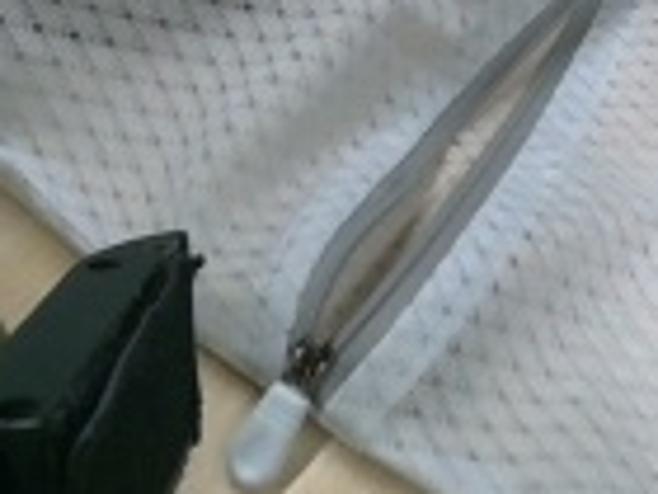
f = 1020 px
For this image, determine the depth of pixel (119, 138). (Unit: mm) around 224 millimetres
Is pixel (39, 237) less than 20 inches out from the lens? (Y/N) Y
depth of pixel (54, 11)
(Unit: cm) around 22.0 centimetres
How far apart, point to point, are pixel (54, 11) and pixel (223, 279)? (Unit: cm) around 7.0 centimetres
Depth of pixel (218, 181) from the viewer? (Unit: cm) around 21.6 centimetres
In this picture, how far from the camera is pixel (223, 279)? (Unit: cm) around 20.1 centimetres
